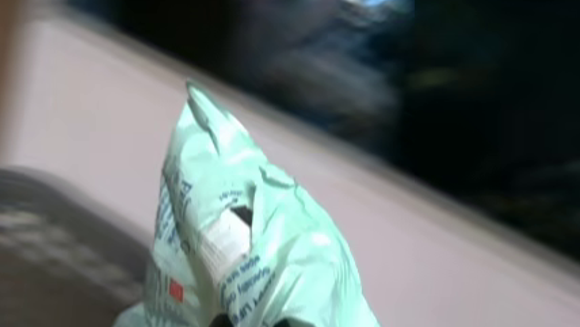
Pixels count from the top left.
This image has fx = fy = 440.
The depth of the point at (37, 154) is 646 millimeters.
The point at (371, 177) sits 590 millimeters from the camera.
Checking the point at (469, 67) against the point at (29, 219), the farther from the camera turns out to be the point at (469, 67).
